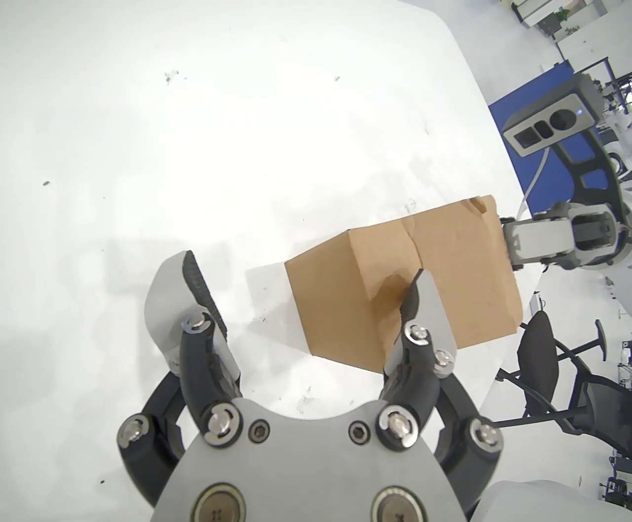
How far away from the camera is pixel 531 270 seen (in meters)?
0.453

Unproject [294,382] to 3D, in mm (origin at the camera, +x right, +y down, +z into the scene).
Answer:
(-10, 88, 180)

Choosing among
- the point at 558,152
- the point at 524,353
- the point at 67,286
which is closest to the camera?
the point at 67,286

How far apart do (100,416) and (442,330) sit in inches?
7.00

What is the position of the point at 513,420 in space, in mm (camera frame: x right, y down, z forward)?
(1030, 769, 1092)

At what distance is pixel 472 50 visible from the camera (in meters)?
2.450

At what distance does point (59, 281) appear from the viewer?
0.120 meters

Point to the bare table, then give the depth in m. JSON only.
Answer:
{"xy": [197, 123], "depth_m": 0.170}

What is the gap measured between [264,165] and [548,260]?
0.727 ft

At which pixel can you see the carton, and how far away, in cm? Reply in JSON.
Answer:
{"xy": [455, 267], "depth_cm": 13.1}

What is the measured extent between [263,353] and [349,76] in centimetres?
30.7

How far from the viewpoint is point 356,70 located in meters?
0.272

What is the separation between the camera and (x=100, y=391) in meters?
0.122

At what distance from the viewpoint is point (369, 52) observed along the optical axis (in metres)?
0.292

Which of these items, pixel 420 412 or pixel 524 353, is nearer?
pixel 420 412

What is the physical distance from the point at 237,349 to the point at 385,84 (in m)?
0.357

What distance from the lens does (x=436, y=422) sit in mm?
260

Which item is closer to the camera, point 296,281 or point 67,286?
point 67,286

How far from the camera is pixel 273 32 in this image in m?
0.219
